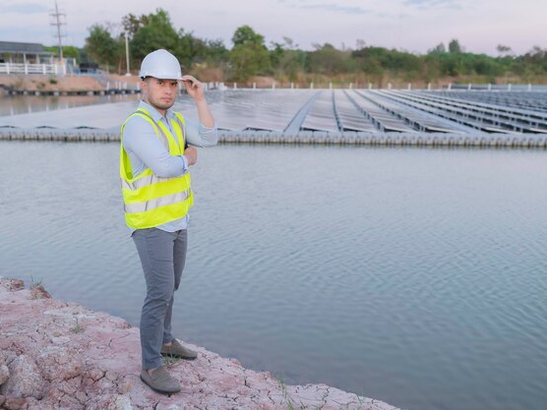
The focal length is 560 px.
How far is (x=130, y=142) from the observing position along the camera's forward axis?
9.35 ft

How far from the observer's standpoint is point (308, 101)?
3539 centimetres

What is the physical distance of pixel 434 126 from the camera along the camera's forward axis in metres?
19.4

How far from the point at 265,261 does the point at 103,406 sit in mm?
3642

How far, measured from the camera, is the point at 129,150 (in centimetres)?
291

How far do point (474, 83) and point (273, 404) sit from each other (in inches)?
2887

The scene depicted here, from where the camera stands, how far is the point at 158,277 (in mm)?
2950

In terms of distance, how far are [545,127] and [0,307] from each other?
20225 millimetres

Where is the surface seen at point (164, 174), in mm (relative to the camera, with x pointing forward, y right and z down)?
(2816, -545, -153)

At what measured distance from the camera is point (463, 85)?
6441 cm

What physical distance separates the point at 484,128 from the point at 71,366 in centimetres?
1773

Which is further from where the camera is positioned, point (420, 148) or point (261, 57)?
point (261, 57)

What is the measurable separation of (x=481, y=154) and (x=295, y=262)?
10.1m

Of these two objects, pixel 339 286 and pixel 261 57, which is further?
pixel 261 57

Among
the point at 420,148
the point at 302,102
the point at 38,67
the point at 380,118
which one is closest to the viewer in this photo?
the point at 420,148

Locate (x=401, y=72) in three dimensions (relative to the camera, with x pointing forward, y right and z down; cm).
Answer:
(7288, 1670, -1728)

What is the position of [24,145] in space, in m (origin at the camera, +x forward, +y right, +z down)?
(15.76, -6.98, -1.68)

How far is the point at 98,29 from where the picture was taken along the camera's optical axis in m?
69.2

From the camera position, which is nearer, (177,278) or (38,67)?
(177,278)

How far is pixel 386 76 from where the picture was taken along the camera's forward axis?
69.6m

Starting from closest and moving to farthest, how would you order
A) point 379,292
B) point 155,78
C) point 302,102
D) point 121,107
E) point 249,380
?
point 155,78, point 249,380, point 379,292, point 121,107, point 302,102

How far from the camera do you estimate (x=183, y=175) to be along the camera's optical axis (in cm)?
308

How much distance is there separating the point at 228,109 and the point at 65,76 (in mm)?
29732
